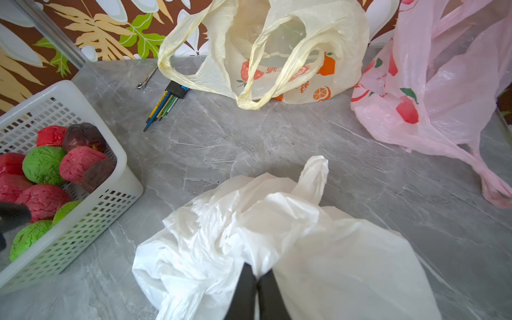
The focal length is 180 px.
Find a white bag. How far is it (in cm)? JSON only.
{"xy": [297, 54], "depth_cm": 19.9}
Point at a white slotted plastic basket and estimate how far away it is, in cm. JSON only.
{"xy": [59, 106], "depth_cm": 41.4}
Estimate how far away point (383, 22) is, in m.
0.44
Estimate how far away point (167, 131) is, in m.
0.43
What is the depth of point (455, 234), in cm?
25.3
